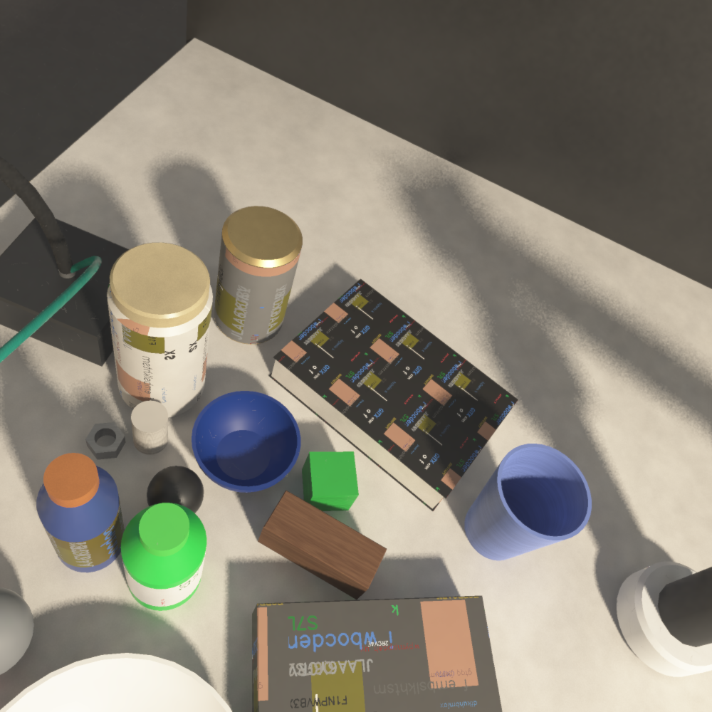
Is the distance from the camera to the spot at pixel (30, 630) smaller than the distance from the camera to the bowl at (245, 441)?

Yes

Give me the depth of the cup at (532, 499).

0.570 metres

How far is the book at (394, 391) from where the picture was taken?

0.597 metres

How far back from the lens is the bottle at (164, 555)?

0.413 metres

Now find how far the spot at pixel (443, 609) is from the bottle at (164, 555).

0.215 metres

